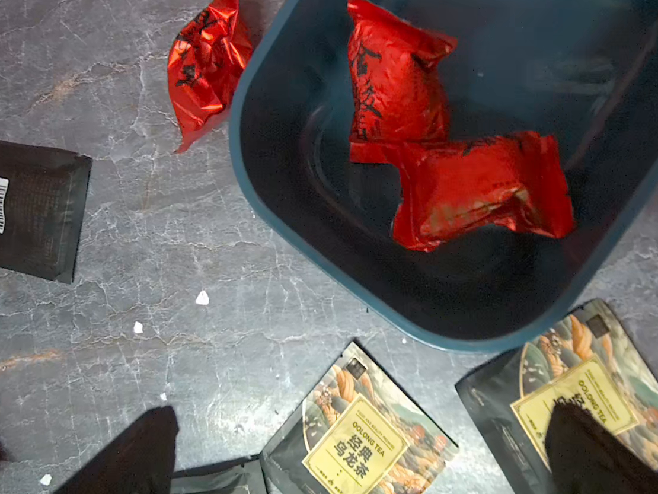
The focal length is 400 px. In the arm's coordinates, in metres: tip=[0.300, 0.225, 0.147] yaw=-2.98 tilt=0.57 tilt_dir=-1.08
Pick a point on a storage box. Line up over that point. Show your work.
Storage box: at (264, 103)
Where the gripper would land: (405, 317)
Error right in the image ~ -0.063 m
Error up in the image ~ 0.101 m
Image right, in the arm's axes = (cos(yaw), sin(yaw)) = (cos(-2.98), sin(-2.98)) = (-0.987, -0.161)
Image up, in the arm's axes = (-sin(yaw), cos(yaw)) = (0.161, -0.987)
Move = error right * image right + error up * image up = -0.063 * (-0.987, -0.161) + 0.101 * (0.161, -0.987) = (0.078, -0.090) m
New position = tip + move = (0.300, 0.225) + (0.078, -0.090) = (0.378, 0.135) m
Length of the move = sqrt(0.078**2 + (-0.090)**2) = 0.119 m
Lined up to begin with (within 0.02 m)? 0.119 >= 0.02, so no
